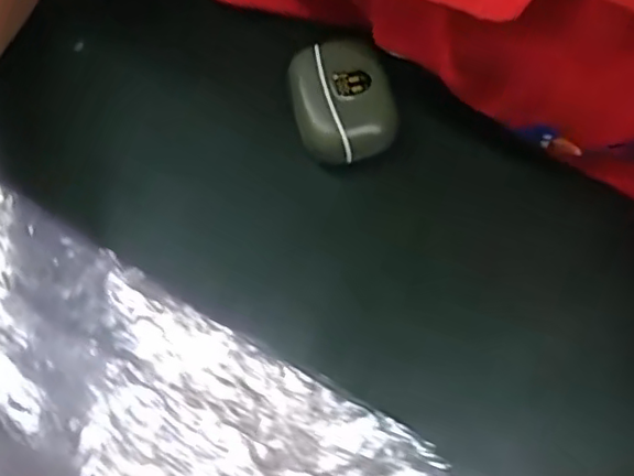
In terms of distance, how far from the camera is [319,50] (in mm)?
313

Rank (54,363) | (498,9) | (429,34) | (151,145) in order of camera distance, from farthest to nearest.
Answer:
(151,145)
(54,363)
(429,34)
(498,9)

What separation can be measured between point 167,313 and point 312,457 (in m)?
0.087

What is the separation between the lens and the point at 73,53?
349mm

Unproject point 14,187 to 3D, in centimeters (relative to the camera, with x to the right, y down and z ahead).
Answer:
(-14.8, -2.5, 32.9)

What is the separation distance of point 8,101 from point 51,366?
0.136 m

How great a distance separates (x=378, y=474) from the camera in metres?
0.271

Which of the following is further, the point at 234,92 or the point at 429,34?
the point at 234,92

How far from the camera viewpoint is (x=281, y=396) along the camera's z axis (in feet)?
0.926

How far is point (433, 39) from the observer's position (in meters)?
0.267

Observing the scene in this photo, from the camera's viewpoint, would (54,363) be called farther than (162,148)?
No

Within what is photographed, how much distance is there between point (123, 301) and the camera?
0.989 feet

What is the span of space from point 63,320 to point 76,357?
1.9 centimetres

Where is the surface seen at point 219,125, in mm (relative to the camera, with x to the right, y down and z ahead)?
(-54, -62, 370)

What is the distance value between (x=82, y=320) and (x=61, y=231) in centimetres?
4.8

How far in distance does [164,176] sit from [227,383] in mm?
130

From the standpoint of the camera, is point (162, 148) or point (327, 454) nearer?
point (327, 454)

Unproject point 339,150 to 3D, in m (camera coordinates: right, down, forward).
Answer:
(0.010, -0.040, 0.306)

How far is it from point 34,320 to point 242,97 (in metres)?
0.160

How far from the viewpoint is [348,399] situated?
0.282 meters

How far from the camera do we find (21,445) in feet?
0.918

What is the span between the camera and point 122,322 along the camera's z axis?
0.982 ft

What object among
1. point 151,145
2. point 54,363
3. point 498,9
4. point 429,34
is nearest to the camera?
point 498,9
